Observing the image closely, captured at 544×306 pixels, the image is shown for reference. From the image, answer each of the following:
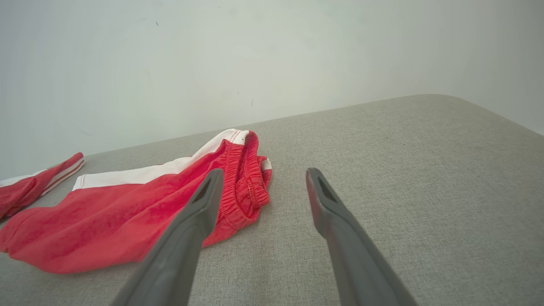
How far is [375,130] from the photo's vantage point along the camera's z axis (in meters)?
0.317

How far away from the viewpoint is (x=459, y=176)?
0.711 ft

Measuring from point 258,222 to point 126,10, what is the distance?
23.20 inches

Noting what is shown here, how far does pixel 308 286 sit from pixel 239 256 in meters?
0.065

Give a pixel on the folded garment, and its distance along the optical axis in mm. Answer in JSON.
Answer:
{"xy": [127, 221], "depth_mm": 218}

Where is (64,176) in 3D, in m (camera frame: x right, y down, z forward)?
(-0.397, 0.048, 0.385)

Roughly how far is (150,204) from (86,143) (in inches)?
25.06

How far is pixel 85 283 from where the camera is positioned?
0.197 meters

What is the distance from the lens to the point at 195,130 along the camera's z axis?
0.631 meters

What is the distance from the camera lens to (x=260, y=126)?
0.426m

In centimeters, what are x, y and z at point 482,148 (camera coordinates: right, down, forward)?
(26.1, -0.3, 24.7)

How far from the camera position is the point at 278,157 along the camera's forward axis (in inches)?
11.88

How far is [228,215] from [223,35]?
0.469 meters

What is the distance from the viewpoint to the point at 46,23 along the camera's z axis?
19.38 inches

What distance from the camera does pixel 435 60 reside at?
516 mm

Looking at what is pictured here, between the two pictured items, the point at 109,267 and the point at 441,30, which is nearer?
the point at 109,267

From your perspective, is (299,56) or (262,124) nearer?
(262,124)

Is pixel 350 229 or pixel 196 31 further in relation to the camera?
pixel 196 31
